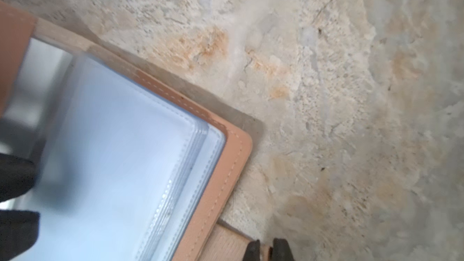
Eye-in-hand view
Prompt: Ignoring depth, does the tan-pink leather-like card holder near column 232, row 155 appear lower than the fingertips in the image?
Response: No

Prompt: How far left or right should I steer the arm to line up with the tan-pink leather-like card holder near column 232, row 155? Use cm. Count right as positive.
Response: -1.4

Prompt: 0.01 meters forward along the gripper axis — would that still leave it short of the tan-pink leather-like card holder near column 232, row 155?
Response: Yes

